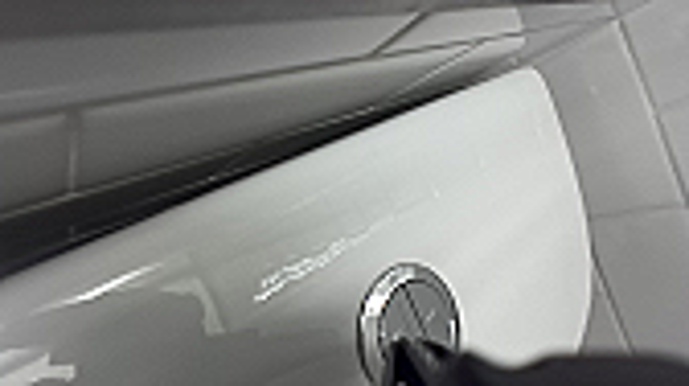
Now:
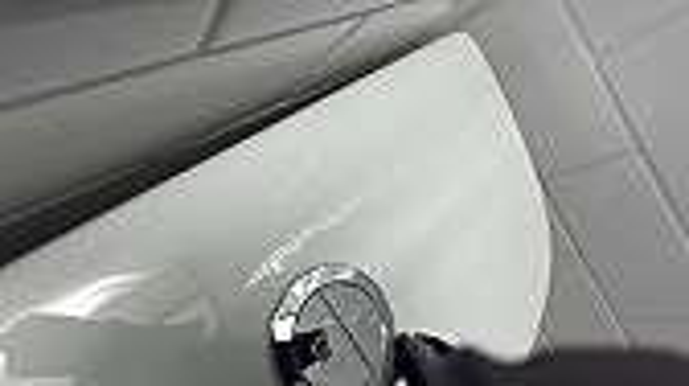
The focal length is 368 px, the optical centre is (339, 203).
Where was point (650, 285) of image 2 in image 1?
[677, 336]
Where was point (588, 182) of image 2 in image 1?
[629, 228]
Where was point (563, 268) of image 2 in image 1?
[590, 308]
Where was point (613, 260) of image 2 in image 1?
[642, 307]
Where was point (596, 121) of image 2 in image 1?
[647, 170]
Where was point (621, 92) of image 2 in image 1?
[677, 147]
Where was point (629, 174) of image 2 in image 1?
[672, 226]
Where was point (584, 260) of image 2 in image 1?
[612, 303]
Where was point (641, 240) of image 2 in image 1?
[675, 291]
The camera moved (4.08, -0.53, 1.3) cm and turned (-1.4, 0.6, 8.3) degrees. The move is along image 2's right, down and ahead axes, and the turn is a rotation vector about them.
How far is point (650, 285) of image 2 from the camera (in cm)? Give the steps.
Same point in image 1: (677, 336)
Lens distortion: small
Without the rotation = (677, 336) rotated by (1.4, -0.6, -8.3) degrees = (682, 276)
Shift in x = 682 − 650 = 32 px
Pixels from centre = 682 − 339 = 343 px
Depth = (focal length × move right − pixels from centre × move ahead) ÷ shift = (368 × 4.08 − 343 × 1.3) ÷ 32 = (1501.44 − 445.9) ÷ 32 = 1055.54 ÷ 32 = 33.0 cm
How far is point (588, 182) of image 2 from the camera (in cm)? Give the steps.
Same point in image 1: (629, 228)
Lens distortion: small
Without the rotation = (629, 228) rotated by (1.4, -0.6, -8.3) degrees = (623, 177)
Shift in x = 623 − 588 = 35 px
Pixels from centre = 623 − 339 = 284 px
Depth = (focal length × move right − pixels from centre × move ahead) ÷ shift = (368 × 4.08 − 284 × 1.3) ÷ 35 = (1501.44 − 369.2) ÷ 35 = 1132.24 ÷ 35 = 32.3 cm
